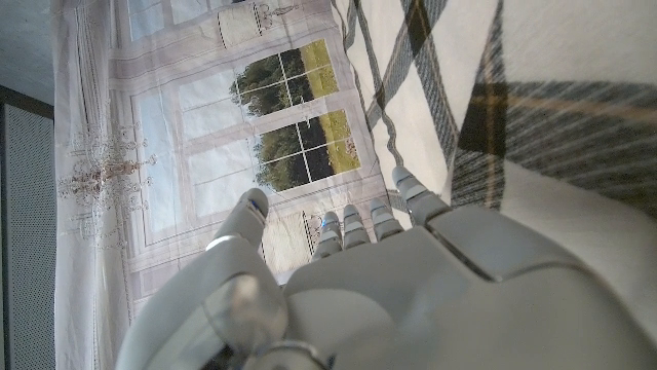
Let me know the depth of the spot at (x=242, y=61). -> That's 62.3 cm.
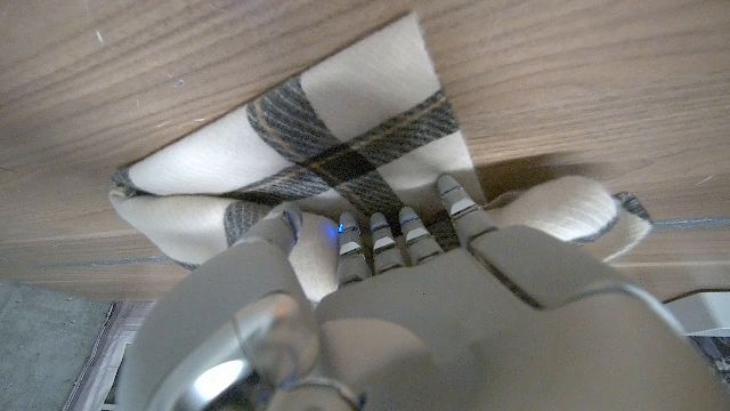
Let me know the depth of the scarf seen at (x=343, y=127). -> That's 14.3 cm.
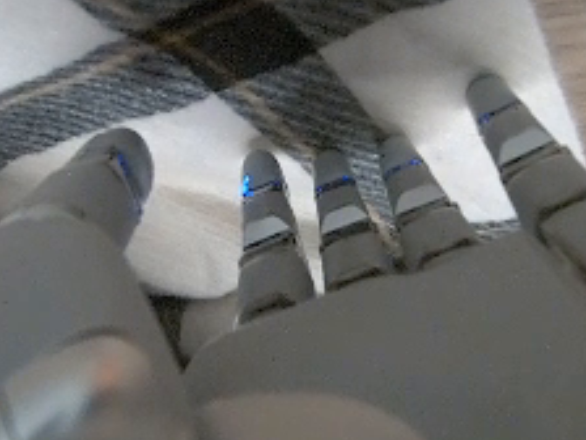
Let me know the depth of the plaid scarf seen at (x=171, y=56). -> That's 16.0 cm.
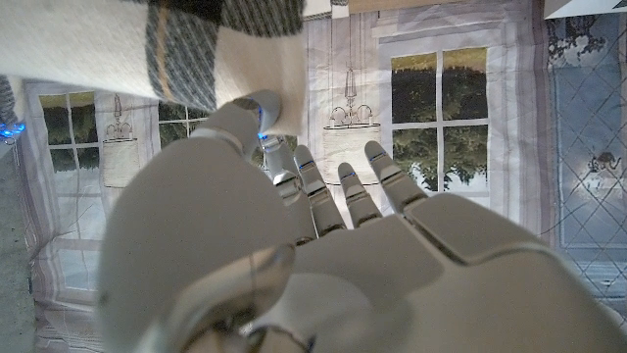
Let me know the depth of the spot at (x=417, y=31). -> That's 41.5 cm.
